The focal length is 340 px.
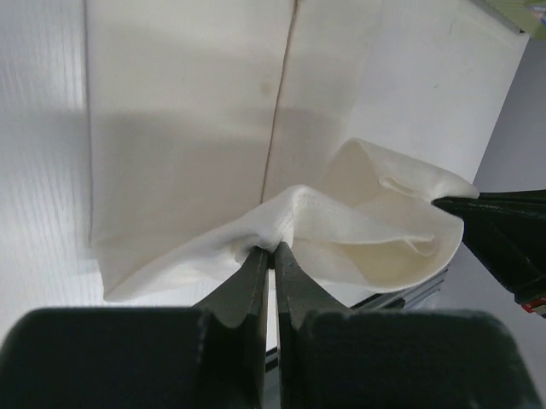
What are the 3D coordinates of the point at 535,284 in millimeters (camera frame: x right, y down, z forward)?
(183, 48, 225)

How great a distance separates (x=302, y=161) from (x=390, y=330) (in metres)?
0.293

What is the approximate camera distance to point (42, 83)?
0.594 ft

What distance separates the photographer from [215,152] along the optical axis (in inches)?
10.13

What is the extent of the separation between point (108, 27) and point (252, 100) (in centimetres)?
10.7

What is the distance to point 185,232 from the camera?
0.888 ft

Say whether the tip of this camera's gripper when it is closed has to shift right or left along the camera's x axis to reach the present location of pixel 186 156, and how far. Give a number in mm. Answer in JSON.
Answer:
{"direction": "left", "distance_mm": 58}

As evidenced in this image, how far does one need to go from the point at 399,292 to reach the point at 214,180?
52.8 cm

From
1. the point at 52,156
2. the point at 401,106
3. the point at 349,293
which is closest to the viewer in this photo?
the point at 52,156

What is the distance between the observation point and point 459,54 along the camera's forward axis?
1.434 feet

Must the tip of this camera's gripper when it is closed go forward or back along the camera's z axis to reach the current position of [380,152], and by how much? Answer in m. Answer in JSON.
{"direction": "forward", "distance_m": 0.079}

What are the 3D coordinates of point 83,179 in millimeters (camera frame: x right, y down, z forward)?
(-117, -22, 213)

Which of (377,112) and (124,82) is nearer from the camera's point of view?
(124,82)

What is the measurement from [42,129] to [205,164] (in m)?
0.104

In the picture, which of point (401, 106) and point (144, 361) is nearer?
point (144, 361)

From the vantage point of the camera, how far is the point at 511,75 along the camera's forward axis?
58.6cm

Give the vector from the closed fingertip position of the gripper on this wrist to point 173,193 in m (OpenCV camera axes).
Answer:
(-0.069, -0.032, 0.102)

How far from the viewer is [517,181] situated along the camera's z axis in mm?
660

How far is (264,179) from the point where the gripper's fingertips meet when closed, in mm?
156

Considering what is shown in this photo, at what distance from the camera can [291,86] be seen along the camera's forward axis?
0.277 m

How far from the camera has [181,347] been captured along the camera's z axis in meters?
0.032

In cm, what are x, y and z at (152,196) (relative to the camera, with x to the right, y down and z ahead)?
(-8.4, -1.2, 24.3)

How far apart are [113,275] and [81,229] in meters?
0.041

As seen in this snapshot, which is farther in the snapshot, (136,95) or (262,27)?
(262,27)

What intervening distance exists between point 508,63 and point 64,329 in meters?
0.721

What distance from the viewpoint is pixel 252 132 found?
0.271 meters

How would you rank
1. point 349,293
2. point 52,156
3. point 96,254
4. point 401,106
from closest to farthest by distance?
point 52,156 → point 96,254 → point 401,106 → point 349,293
